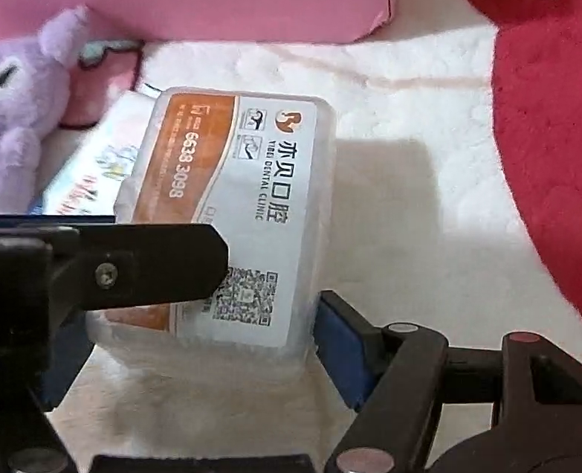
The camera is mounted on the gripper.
[request] What distance is there between the spot at pixel <146, 142> and the spot at pixel <519, 59> in mm? No need to be exact. Just the number.
[reply] 151
[request] Find the depth of the spot at pixel <380, 272>. Give it in mm. No need to be exact. Just the number.
[reply] 187
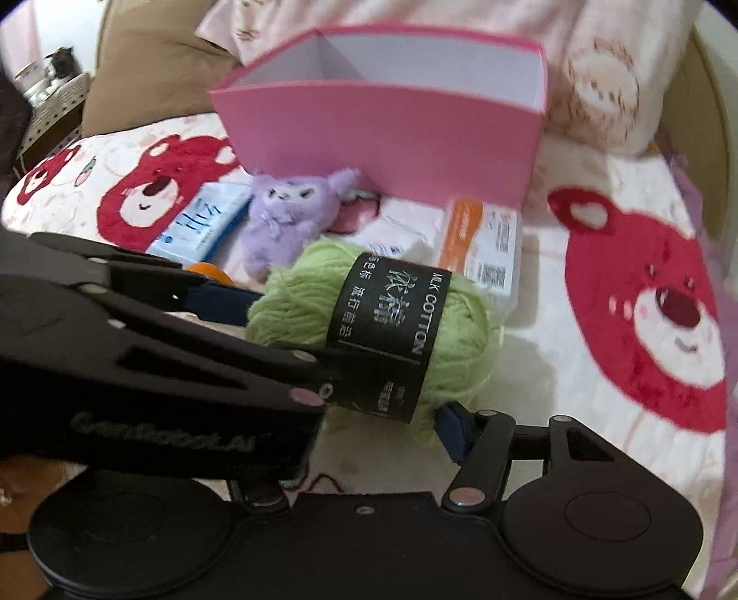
[request] What distance is there between the spot at pixel <438, 46> and the spot at pixel <401, 380> in mm? No need to be exact. Just the number.
[reply] 387
[request] Find the depth of the spot at pixel <210, 237>. Give it in mm. No need to be exact. Just the number.
[reply] 276
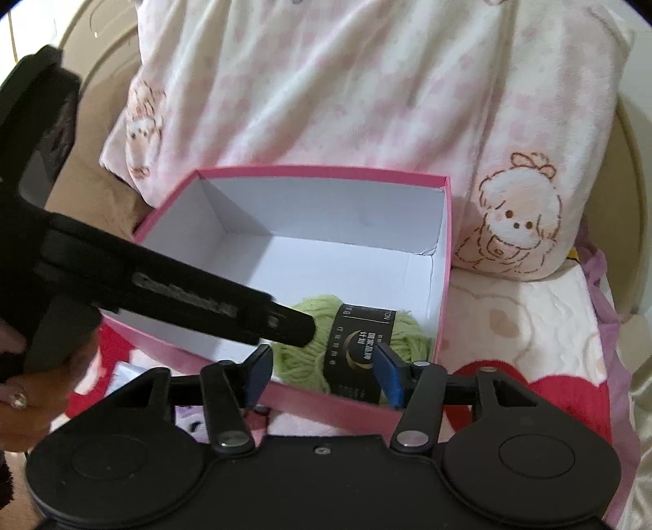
[request] What distance is there between the spot at pixel <354, 164> and the spot at pixel <109, 370> in mm? No need to be exact. Just the number.
[reply] 388
[request] Find the depth of the spot at pixel <109, 370>. Give it in mm. No need to be exact. Just the number.
[reply] 309
